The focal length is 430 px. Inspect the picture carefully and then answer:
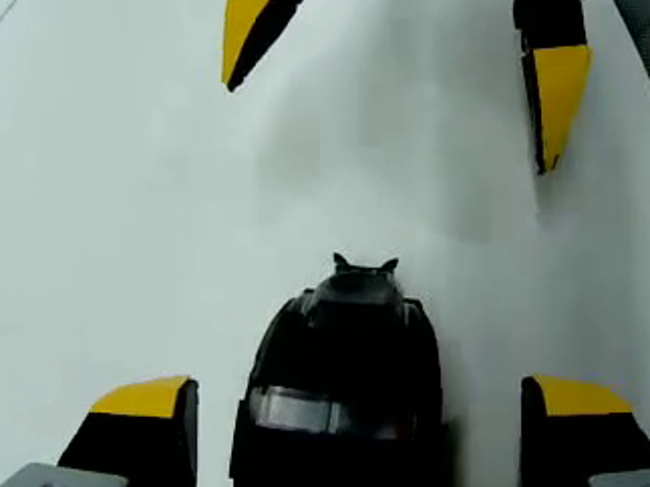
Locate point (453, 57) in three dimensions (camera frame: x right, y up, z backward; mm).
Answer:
(74, 108, -224)

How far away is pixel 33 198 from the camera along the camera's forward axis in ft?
0.703

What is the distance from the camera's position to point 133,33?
0.261 metres

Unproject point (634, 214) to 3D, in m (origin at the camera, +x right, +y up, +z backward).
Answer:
(0.160, 0.010, -0.179)

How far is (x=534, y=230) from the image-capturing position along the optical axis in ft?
0.604

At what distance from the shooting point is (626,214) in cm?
18.0

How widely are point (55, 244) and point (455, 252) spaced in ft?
0.688

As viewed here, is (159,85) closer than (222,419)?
No

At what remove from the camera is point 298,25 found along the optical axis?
24.6 cm

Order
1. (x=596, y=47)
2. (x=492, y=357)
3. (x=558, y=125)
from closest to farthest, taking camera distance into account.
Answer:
(x=558, y=125)
(x=492, y=357)
(x=596, y=47)

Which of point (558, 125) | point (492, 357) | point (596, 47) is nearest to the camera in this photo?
point (558, 125)

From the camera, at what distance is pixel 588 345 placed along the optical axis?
16.3 cm

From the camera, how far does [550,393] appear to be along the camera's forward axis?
92 millimetres

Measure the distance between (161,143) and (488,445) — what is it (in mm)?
220

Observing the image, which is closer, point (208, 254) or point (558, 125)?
point (558, 125)

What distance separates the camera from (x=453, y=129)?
207 millimetres

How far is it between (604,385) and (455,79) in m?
0.180

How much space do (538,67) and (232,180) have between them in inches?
5.89

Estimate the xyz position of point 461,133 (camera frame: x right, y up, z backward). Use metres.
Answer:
(0.070, 0.056, -0.206)

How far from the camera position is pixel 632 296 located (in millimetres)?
166

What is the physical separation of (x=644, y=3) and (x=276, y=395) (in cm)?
36.0

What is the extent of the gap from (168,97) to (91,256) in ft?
0.338
